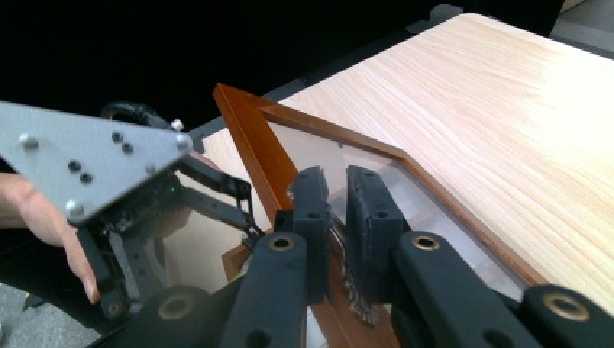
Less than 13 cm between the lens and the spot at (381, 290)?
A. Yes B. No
A.
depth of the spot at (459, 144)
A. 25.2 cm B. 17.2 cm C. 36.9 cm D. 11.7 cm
C.
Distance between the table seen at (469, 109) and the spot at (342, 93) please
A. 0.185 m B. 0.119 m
A.
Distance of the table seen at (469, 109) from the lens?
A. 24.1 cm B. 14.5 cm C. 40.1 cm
C.
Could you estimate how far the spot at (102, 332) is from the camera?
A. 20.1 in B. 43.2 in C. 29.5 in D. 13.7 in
A.
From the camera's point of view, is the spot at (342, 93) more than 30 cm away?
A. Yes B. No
A.
